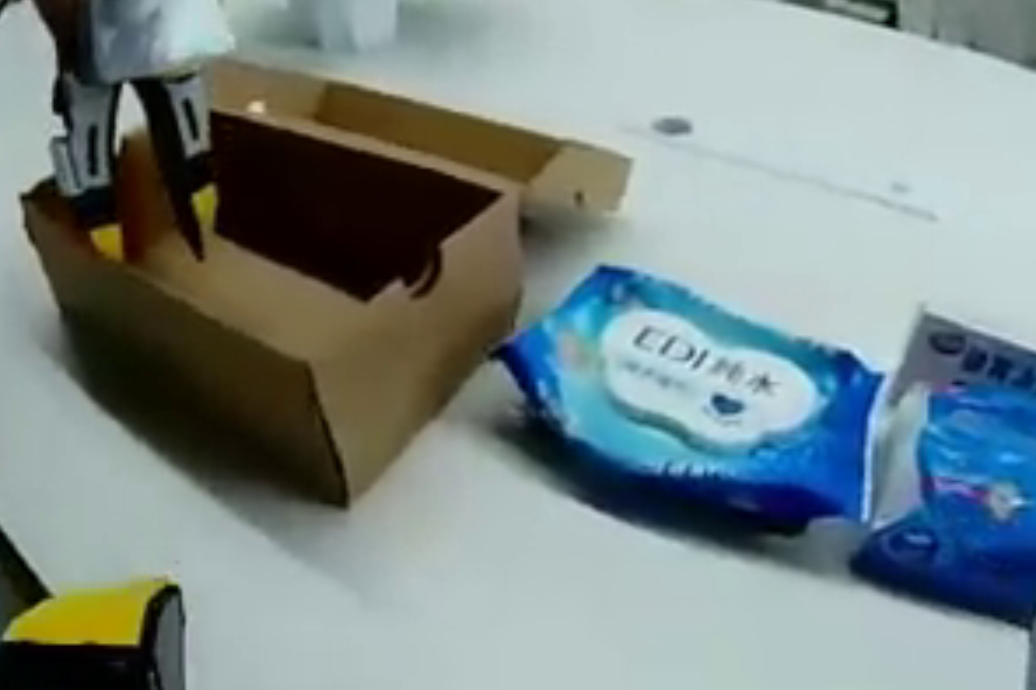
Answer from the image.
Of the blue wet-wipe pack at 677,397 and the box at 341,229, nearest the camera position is the blue wet-wipe pack.
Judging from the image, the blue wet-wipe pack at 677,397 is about 17.0 cm long.
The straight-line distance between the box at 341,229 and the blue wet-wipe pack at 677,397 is 23.7 cm.
